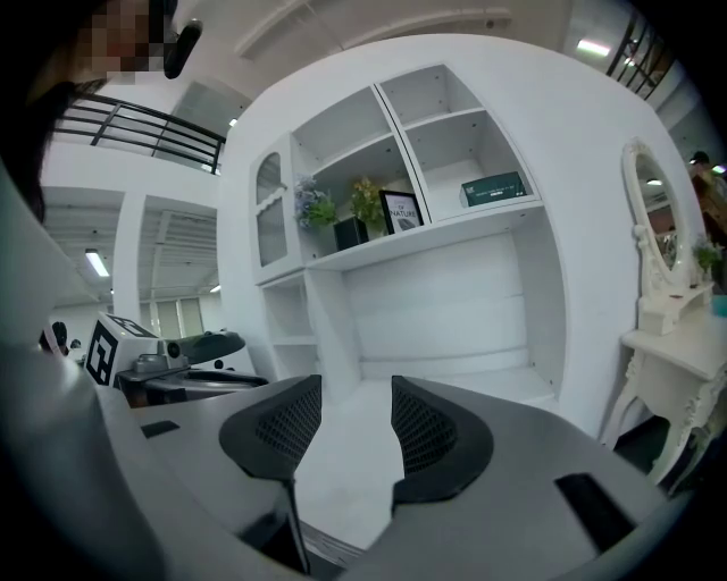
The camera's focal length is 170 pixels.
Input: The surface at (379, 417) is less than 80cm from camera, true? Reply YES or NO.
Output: YES.
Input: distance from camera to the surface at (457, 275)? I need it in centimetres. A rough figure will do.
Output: 57cm.
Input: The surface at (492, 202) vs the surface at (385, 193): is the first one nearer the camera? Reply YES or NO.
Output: YES.
